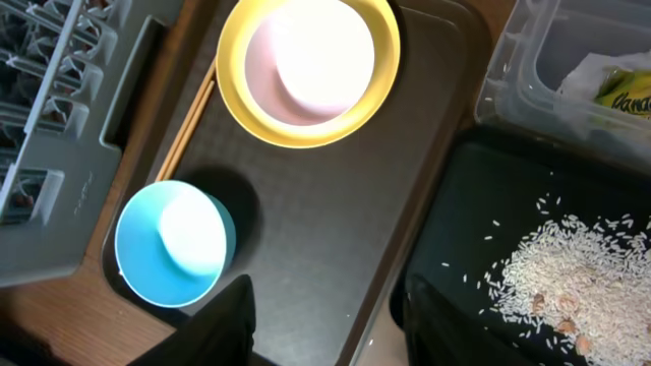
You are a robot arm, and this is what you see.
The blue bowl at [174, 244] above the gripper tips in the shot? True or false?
True.
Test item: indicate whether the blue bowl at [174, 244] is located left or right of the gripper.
I'd say left.
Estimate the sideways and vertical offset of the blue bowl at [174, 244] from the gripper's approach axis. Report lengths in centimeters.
Move 16.4 cm left and 14.2 cm down.
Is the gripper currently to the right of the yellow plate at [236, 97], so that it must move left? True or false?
true
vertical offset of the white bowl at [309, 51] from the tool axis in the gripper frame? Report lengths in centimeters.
It's 5.3 cm up.
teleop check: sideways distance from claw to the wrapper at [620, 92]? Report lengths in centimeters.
22.1 cm right, roughly.
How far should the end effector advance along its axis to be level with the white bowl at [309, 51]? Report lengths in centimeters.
Something like 28.5 cm.
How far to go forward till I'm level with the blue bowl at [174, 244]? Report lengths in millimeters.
Close to 227 mm.
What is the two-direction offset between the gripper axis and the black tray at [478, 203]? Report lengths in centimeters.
Move 14.3 cm right and 7.4 cm down.
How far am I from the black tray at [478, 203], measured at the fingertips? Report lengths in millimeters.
I'd put it at 254 mm.
